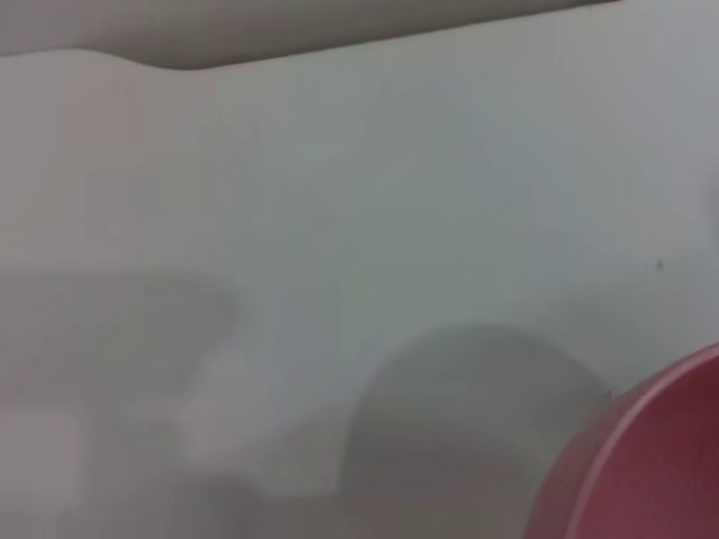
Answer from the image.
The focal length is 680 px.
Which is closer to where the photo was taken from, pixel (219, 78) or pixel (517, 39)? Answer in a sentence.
That would be pixel (219, 78).
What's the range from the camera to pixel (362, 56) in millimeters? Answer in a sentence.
Pixel (362, 56) sits about 395 millimeters away.
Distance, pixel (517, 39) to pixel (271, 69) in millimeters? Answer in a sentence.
I get 157 millimeters.
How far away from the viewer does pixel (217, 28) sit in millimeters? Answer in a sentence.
It's about 369 millimeters away.
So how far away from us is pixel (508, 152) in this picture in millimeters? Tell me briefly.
Around 387 millimeters.
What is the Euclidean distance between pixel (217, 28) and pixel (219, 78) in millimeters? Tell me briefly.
Looks like 26 millimeters.
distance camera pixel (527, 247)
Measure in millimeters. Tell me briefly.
Around 361 millimeters.
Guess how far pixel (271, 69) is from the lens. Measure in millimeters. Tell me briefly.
Somewhere near 378 millimeters.
